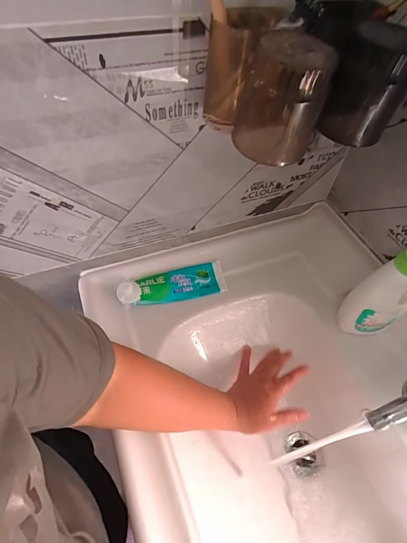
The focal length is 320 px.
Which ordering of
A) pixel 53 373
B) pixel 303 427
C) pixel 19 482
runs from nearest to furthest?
1. pixel 19 482
2. pixel 53 373
3. pixel 303 427

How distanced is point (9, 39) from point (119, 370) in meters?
0.314

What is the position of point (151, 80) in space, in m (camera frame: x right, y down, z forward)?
(-0.053, -0.197, 0.330)

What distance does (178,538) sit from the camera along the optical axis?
0.348 m

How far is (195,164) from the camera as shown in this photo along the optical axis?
436 millimetres

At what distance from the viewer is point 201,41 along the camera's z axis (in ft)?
1.050

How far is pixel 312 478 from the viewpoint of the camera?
49.0cm

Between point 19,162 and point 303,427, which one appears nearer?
point 19,162

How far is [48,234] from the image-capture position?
43.7 centimetres

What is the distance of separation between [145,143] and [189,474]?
1.442 feet

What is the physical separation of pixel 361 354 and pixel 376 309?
0.350 ft

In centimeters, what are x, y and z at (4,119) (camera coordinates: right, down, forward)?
(-19.2, -14.6, 30.8)

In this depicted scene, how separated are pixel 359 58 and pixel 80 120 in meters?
0.275

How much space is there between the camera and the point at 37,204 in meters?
0.394

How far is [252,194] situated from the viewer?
52.6 cm

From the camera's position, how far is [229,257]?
57.2cm

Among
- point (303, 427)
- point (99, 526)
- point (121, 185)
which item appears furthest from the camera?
point (303, 427)

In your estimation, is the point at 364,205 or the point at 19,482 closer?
the point at 19,482

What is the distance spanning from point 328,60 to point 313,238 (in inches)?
14.42

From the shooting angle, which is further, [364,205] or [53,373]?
[364,205]

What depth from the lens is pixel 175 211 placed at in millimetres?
490

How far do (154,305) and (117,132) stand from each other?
0.869 feet

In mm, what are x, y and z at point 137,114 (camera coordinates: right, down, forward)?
(-72, -172, 351)
